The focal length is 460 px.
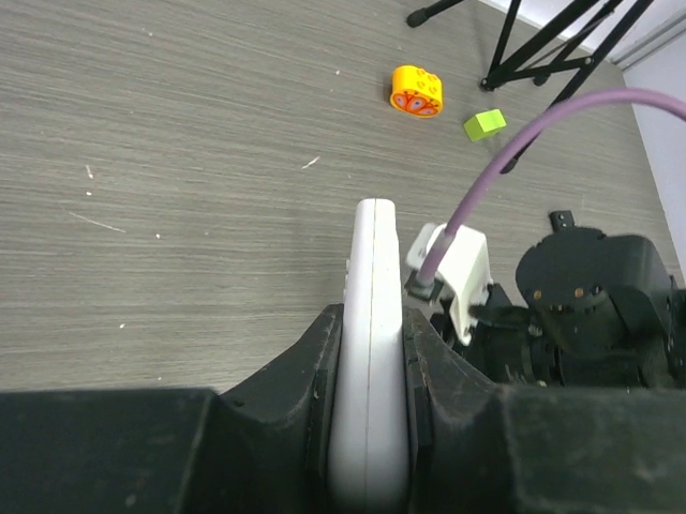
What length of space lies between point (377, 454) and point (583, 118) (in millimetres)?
798

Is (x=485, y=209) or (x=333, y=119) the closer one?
(x=333, y=119)

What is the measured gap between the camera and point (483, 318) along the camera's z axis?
32.5 cm

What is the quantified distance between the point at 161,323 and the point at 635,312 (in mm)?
309

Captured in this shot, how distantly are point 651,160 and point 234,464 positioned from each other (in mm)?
975

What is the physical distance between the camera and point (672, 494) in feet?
0.092

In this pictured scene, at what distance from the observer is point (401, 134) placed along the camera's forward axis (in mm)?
523

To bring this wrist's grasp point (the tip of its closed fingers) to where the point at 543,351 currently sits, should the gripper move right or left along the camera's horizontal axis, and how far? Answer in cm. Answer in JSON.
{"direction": "right", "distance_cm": 12.4}

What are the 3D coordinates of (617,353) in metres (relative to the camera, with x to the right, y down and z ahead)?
(0.150, 0.053, 0.240)

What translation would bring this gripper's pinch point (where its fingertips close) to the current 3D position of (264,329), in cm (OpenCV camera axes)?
(-7.2, 4.0, 23.6)

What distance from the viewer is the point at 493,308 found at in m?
0.332

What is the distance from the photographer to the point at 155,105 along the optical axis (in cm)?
39.9

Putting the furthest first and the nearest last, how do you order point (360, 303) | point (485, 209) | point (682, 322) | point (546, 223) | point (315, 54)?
1. point (546, 223)
2. point (485, 209)
3. point (315, 54)
4. point (682, 322)
5. point (360, 303)

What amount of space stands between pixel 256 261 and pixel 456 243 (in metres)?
0.174

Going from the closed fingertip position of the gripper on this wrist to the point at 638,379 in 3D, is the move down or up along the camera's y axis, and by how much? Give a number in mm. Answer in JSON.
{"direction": "down", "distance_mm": 50}

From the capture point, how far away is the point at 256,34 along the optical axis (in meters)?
0.471

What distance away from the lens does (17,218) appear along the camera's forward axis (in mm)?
330

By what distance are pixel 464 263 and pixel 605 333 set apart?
0.334 ft

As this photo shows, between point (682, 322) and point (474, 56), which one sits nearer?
point (682, 322)

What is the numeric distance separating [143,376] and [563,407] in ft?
1.143

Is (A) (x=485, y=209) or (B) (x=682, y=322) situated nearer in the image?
(B) (x=682, y=322)

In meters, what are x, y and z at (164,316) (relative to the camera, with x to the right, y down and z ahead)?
(-0.131, 0.044, 0.353)

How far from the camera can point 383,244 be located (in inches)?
6.09

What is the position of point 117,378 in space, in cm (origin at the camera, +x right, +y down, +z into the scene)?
(-15.4, 8.3, 32.8)

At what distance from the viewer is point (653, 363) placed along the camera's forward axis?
0.772ft

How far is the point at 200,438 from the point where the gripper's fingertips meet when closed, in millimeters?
111

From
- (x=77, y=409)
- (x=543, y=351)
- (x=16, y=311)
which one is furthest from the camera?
(x=16, y=311)
